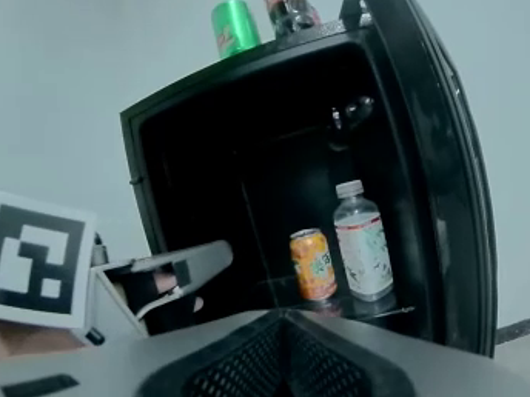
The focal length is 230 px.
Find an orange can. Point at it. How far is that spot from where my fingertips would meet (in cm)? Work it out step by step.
Where the fingertips would meet: pixel (274, 310), depth ≈ 10.7 cm
Orange can: pixel (315, 266), depth ≈ 35.9 cm
Ahead = object depth - fingertip depth = 35.9 - 10.7 = 25.2 cm
Right of the fingertips ≈ 4.8 cm
Down from the fingertips ≈ 5.2 cm
Straight-line distance = sqrt(ahead^2 + right^2 + down^2) = sqrt(25.2^2 + 4.8^2 + 5.2^2) = 26.2 cm
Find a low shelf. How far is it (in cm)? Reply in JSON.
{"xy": [392, 310], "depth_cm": 28.7}
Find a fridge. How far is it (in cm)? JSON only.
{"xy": [213, 168], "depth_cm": 46.0}
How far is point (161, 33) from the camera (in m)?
0.867
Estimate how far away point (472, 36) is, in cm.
56.5
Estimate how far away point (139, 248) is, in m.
0.859
